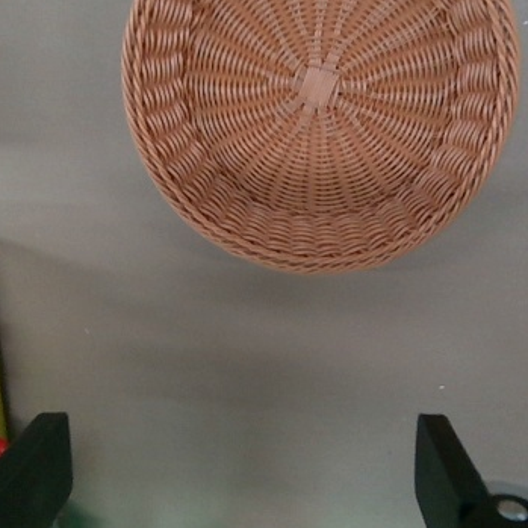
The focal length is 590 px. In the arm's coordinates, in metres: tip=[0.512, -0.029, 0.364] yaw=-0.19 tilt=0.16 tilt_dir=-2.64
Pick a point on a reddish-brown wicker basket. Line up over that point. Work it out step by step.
Reddish-brown wicker basket: pixel (323, 49)
Where the gripper would land: (324, 187)
Offset right in the picture ~ -0.001 m
Offset up in the picture ~ 0.113 m
Picture right, in the arm's axes = (cos(yaw), sin(yaw)) = (cos(-0.19), sin(-0.19)) = (0.982, -0.189)
Picture up, in the arm's axes = (-sin(yaw), cos(yaw)) = (0.189, 0.982)
Move = offset right * picture right + offset up * picture up = -0.001 * (0.982, -0.189) + 0.113 * (0.189, 0.982) = (0.020, 0.111) m
Goal = tip + move = (0.512, -0.029) + (0.020, 0.111) = (0.532, 0.082) m
Distance to move = sqrt(0.020**2 + 0.111**2) = 0.113 m
Lined up before the move (within 0.02 m)? 0.113 >= 0.02, so no
